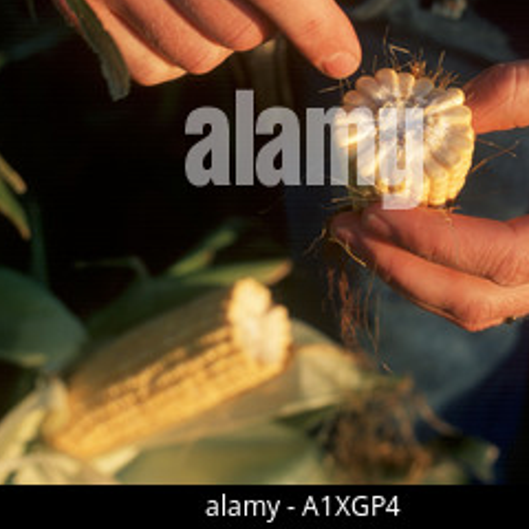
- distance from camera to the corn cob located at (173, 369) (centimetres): 42.3
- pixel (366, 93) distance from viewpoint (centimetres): 31.3
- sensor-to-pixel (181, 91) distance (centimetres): 54.4
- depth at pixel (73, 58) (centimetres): 52.7
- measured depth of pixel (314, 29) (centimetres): 30.4
